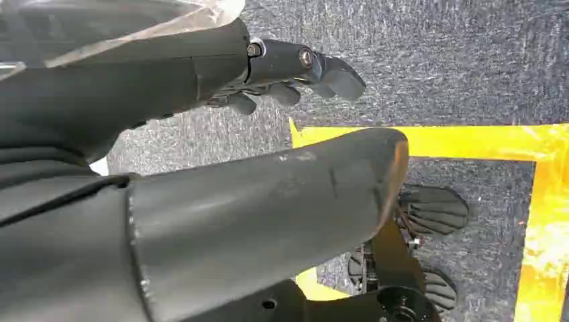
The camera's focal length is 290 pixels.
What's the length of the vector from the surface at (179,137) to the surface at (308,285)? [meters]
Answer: 0.697 m
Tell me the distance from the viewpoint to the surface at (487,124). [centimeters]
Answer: 53.6 cm
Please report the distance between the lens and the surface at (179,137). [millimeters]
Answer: 1099 mm
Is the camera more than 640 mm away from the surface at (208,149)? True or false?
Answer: True
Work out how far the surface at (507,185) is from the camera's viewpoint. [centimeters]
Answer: 53.1 cm
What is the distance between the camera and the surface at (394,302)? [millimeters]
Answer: 291 mm
